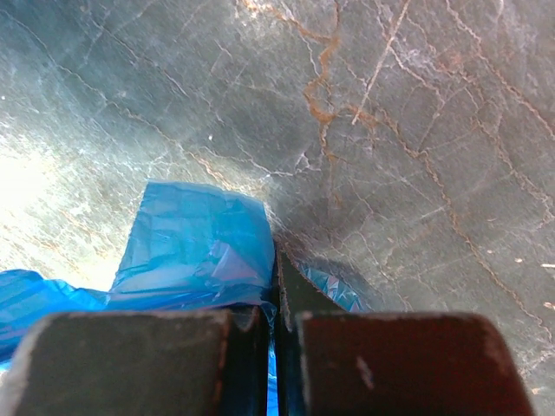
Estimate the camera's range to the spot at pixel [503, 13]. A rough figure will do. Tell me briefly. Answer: Approximately 11 cm.
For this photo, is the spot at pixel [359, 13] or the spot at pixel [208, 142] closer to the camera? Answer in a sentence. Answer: The spot at pixel [359, 13] is in front.
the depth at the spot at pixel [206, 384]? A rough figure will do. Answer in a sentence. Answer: I'd estimate 3 cm.
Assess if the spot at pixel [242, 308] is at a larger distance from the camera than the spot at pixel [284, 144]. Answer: No.
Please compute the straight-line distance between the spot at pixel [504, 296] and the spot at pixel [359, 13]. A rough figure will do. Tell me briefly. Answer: About 13 cm apart.
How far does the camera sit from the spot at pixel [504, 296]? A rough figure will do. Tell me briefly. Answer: Around 15 cm.
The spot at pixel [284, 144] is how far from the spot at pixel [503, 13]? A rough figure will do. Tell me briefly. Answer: 9 cm or so.
